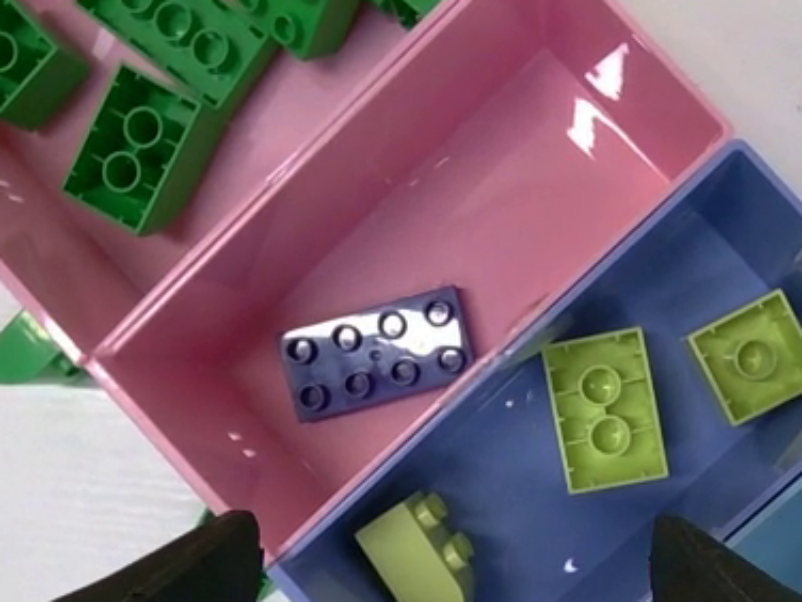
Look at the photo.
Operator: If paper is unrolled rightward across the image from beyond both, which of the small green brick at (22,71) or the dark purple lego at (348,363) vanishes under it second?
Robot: The dark purple lego
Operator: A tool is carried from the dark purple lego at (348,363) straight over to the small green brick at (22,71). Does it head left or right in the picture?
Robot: Left
